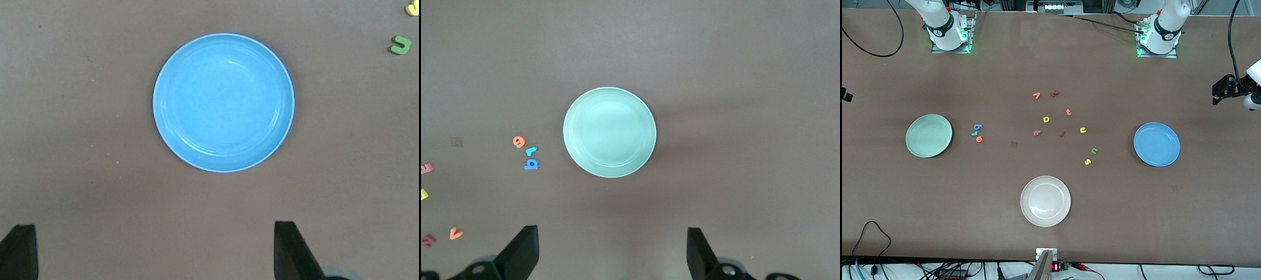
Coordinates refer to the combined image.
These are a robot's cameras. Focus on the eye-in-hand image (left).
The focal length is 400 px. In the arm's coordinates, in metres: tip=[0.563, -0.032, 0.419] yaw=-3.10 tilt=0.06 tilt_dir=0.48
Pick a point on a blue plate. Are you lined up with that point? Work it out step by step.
Blue plate: pixel (223, 100)
Going straight down, the gripper lands at: (193, 89)
Offset right in the picture ≈ 0.044 m
Offset up in the picture ≈ -0.018 m
Picture right, in the arm's axes = (cos(yaw), sin(yaw)) = (cos(-3.10), sin(-3.10)) = (-0.999, -0.042)
Picture up, in the arm's axes = (-sin(yaw), cos(yaw)) = (0.042, -0.999)
Move = offset right × picture right + offset up × picture up = 0.044 × (-0.999, -0.042) + (-0.018) × (0.042, -0.999) = (-0.045, 0.016) m
New position = tip + move = (0.563, -0.032) + (-0.045, 0.016) = (0.518, -0.016) m
Distance to move = √((-0.045)² + 0.016²) = 0.048 m
Lined up (within 0.02 m)? 0.048 ≥ 0.02, so no
